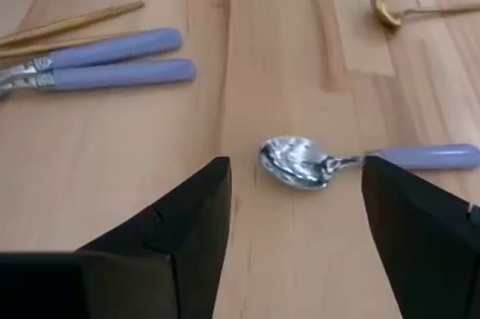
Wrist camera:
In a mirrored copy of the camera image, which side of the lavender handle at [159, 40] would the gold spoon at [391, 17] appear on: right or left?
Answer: left
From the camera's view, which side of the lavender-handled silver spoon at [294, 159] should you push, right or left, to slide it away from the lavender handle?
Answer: left
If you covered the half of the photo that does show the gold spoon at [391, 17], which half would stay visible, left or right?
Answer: left
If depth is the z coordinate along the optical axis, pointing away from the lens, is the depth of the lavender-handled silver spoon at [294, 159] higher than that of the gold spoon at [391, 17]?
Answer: no
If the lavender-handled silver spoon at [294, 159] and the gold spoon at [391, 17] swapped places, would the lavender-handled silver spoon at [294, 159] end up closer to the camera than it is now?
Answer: no
